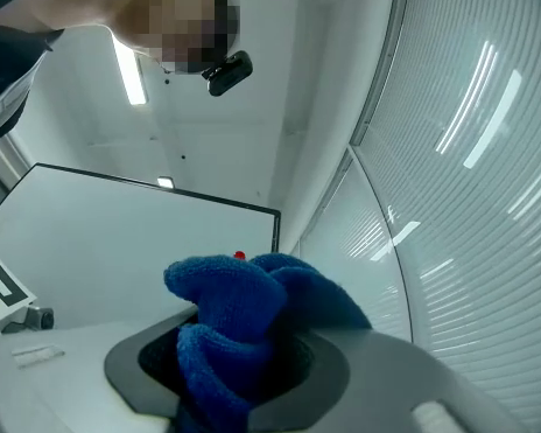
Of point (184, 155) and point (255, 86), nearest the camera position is point (255, 86).
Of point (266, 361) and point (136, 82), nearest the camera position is point (266, 361).
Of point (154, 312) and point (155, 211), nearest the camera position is point (154, 312).
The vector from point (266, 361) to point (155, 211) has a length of 0.494 m.
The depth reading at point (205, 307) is 0.071 m.
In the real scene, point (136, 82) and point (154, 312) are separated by 1.689 m, point to point.
